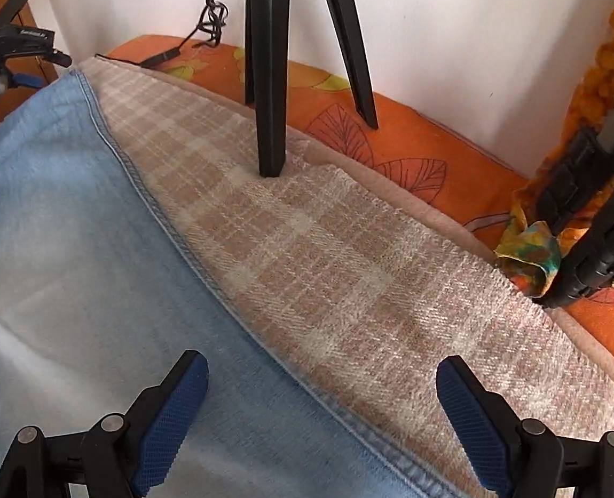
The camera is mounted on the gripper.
[request] Can you tell how far the spot at (401, 474) is from the camera? (in inches) Say it as you would aloud.
[reply] four inches
[request] I need the actual distance from the spot at (364, 0) to the spot at (365, 281), not the on-screen one. (in inches) Say it as you would aloud.
[reply] eight inches
[request] Along the viewing direction, how far away is the spot at (365, 281)? (in inches) Say it as you would aloud.
[reply] six inches
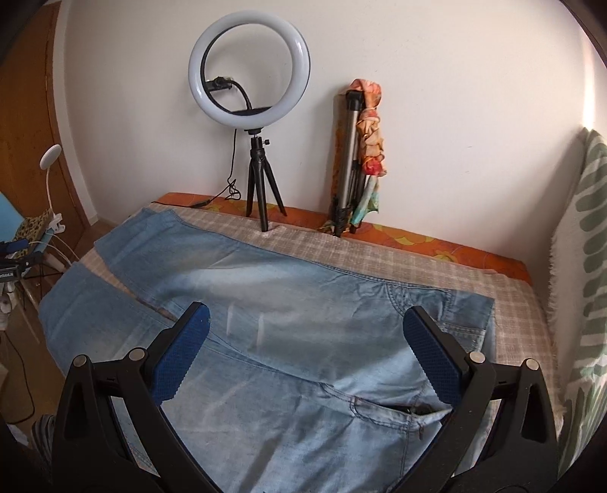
[request] Can you tell how far the spot at (375, 205) is from the camera? (in inches) Say it as you would aloud.
[reply] eighteen inches
[request] I need the actual distance from the spot at (174, 163) to the spot at (455, 214), not the on-screen one. (in inches) Say it as you would aloud.
[reply] thirty-two inches
[request] Along the viewing direction, how far away is the spot at (455, 214)? (in inches) Say it as you would aloud.
[reply] seventeen inches
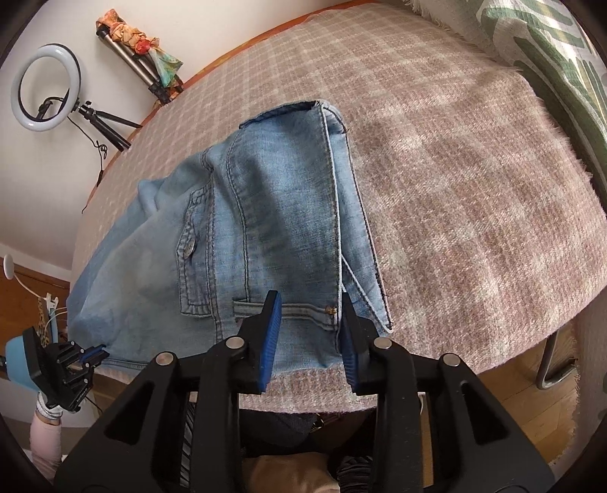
[request] Can you tell how far the spot at (180, 321) is from the camera? (in inches) Say it as you would aloud.
[reply] seven inches
[request] I need the actual distance from the spot at (393, 137) to the spot at (250, 273), not the on-screen one. (in inches) Say it as you would aloud.
[reply] seven inches
[request] Along the viewing direction, how far away is the spot at (236, 115)? (in inches) Say it as you would aloud.
[reply] twelve inches
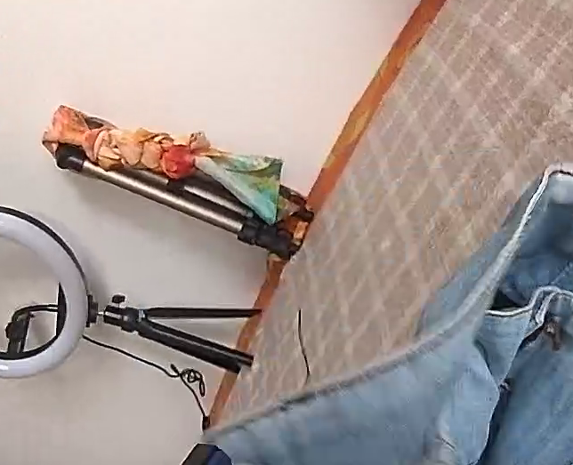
[request] Can you tell how far the spot at (58, 154) is from the camera? (in inches) Say it as you would aloud.
[reply] twenty-two inches
[request] I need the actual distance from the spot at (220, 254) to the spot at (65, 250), not the on-screen one. (in inches) Say it as you would aloud.
[reply] eight inches
[request] Along the viewing direction, how far away is the spot at (239, 354)? (in inches) Say it as you would aloud.
[reply] twenty-nine inches
